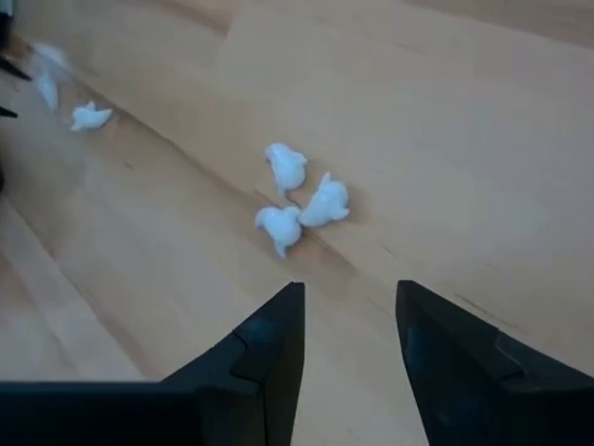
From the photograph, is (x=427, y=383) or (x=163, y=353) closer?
(x=427, y=383)

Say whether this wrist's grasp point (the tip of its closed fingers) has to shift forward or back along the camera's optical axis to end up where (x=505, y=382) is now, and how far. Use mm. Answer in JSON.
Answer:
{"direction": "back", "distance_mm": 52}

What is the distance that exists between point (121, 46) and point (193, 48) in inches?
3.21

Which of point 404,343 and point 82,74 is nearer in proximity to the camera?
point 404,343

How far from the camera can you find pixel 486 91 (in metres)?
0.15

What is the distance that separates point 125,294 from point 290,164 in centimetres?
15.7

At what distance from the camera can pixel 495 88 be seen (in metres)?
0.15

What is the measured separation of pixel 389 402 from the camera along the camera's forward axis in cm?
16.1

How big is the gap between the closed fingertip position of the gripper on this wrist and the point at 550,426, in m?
0.06

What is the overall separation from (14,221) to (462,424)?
0.43 m

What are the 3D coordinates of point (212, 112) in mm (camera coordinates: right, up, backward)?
(-49, 64, -236)

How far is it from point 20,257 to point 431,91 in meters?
0.38

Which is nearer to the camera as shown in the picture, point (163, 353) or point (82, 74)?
point (163, 353)

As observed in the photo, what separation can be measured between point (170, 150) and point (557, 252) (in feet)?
0.71

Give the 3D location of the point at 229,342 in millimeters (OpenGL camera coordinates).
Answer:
(-12, -21, -70)

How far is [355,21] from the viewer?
184 millimetres

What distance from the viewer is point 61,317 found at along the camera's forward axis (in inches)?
12.55

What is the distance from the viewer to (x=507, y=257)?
14.0 cm

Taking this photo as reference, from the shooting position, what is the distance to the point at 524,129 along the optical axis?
14.0 centimetres

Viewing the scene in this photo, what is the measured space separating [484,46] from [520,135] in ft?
0.13

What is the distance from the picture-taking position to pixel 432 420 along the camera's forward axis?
0.08m

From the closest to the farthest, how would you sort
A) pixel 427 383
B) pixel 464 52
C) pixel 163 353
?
pixel 427 383 → pixel 464 52 → pixel 163 353

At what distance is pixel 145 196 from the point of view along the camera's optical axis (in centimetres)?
26.7

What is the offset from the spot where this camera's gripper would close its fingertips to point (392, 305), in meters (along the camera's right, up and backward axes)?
(0.024, -0.015, -0.055)

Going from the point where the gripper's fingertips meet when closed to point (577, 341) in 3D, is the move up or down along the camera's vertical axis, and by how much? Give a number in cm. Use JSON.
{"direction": "down", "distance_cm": 1.9}

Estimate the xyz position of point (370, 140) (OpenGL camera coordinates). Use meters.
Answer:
(0.032, 0.036, -0.175)

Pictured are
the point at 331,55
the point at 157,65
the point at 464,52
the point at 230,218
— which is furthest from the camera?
the point at 157,65
